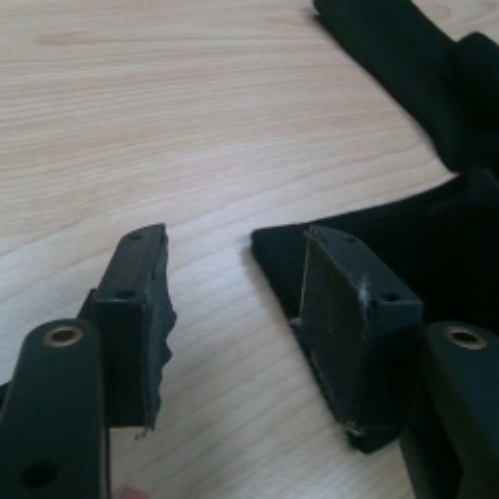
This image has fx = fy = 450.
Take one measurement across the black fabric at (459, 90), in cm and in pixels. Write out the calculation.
Actual span: about 5.4 cm
Opposite edges: (427, 132), (495, 46)
Span in the image = sqrt((495 - 427)^2 + (132 - 46)^2) = 110 px
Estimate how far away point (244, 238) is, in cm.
15.8
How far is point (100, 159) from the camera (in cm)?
16.2
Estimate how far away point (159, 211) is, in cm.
15.6
